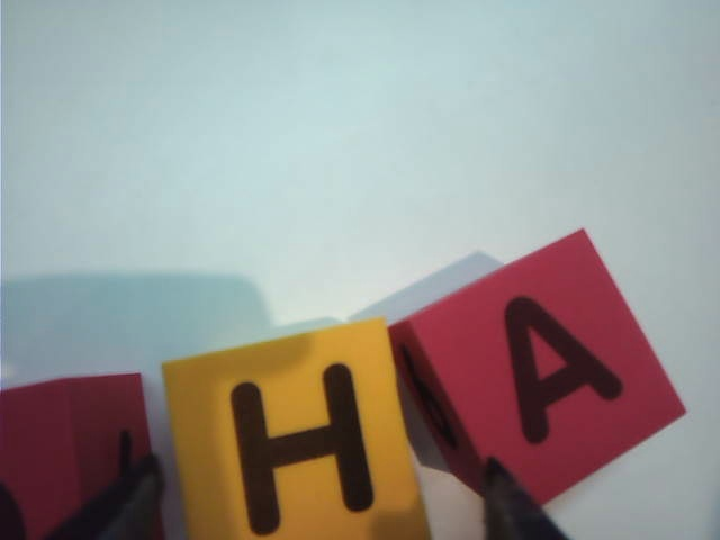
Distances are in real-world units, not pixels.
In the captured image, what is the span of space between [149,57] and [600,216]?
16.4cm

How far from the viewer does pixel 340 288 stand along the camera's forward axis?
166 millimetres

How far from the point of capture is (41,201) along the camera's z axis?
15.9 cm

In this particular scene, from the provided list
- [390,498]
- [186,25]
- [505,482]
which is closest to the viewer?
[505,482]

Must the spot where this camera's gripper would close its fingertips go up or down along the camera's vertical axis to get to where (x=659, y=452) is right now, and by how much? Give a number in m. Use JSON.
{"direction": "down", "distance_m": 0.022}

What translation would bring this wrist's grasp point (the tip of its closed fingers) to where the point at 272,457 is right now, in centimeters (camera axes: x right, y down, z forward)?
(-1.1, 0.1, 1.2)

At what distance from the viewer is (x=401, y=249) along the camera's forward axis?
0.561 ft

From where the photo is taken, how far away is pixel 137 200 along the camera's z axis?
0.163 meters

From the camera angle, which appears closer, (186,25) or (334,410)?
(334,410)

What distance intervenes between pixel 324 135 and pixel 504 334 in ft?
0.313

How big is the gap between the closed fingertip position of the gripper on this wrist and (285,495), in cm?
1.6

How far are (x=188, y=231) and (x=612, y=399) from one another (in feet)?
0.425

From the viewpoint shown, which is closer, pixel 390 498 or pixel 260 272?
pixel 390 498

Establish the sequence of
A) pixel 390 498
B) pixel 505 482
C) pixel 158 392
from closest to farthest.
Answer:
pixel 505 482 < pixel 390 498 < pixel 158 392

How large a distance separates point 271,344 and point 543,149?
12.6 cm

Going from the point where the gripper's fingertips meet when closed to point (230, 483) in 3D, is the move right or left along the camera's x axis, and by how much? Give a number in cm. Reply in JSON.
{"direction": "left", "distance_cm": 1.9}

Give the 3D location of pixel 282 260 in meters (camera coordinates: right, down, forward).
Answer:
(-0.028, -0.004, 0.165)

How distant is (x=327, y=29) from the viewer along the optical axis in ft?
0.596

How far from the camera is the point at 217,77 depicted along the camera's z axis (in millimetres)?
173

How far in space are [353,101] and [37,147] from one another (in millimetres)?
103

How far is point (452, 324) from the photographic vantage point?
0.383ft

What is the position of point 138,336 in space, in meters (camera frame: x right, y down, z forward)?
(-0.070, 0.020, 0.156)

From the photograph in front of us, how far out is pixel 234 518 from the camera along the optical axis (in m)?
0.104

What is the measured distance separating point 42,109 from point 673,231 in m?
0.218

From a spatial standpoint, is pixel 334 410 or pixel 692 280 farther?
pixel 692 280

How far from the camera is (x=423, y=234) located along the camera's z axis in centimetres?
17.3

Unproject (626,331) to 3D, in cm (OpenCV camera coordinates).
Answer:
(6.1, 1.4, 12.2)
